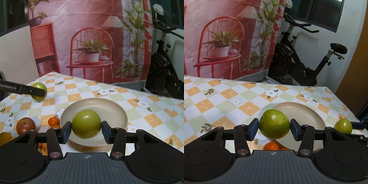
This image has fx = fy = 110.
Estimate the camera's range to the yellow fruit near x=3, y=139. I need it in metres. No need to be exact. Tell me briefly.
0.18 m or so.

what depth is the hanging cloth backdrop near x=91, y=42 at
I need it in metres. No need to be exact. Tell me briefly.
Looks like 0.89 m.

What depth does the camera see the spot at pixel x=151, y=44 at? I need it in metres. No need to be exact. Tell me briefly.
About 1.00 m.

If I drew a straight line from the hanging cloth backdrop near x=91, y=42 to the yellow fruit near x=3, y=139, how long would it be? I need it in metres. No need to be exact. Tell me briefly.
It comes to 0.93 m.

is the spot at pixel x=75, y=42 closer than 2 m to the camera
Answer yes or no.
yes

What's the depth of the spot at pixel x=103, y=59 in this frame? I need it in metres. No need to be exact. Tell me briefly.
Looks like 0.99 m.

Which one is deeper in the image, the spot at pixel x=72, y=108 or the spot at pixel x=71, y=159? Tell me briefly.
The spot at pixel x=72, y=108.

